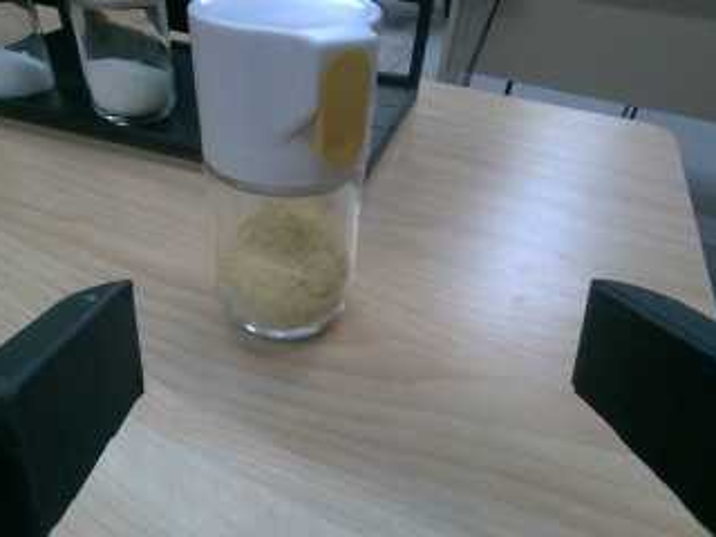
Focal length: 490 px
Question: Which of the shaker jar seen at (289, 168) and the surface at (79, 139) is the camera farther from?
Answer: surface at (79, 139)

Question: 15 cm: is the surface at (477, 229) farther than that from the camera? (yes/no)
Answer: yes

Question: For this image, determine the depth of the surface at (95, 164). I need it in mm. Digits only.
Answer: 312

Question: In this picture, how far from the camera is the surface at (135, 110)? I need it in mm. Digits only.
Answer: 324

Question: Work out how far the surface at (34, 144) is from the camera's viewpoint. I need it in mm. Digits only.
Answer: 327

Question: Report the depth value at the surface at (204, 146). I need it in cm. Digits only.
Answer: 16.3

